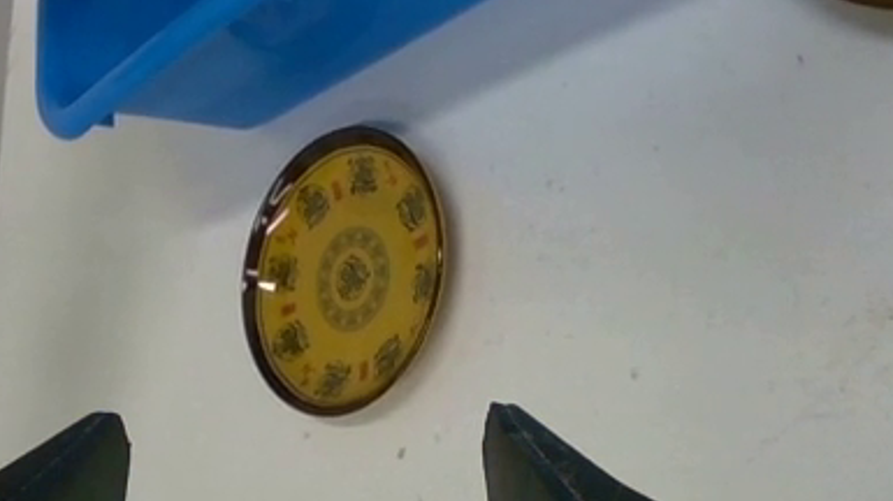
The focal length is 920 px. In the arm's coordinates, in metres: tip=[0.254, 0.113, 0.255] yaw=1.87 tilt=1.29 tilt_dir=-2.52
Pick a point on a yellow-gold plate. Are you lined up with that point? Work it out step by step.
Yellow-gold plate: pixel (344, 260)
Going straight down, the gripper lands at: (843, 489)
Error right in the image ≈ -0.224 m
Error up in the image ≈ 0.135 m
Image right, in the arm's axes = (cos(yaw), sin(yaw)) = (cos(1.87), sin(1.87)) = (-0.295, 0.956)
Image up, in the arm's axes = (-sin(yaw), cos(yaw)) = (-0.956, -0.295)
Move = error right * image right + error up * image up = -0.224 * (-0.295, 0.956) + 0.135 * (-0.956, -0.295) = (-0.063, -0.254) m
Target = tip + move = (0.254, 0.113) + (-0.063, -0.254) = (0.191, -0.141) m
Distance to move = sqrt((-0.063)^2 + (-0.254)^2) = 0.262 m
Lined up (within 0.02 m)? 0.262 >= 0.02, so no
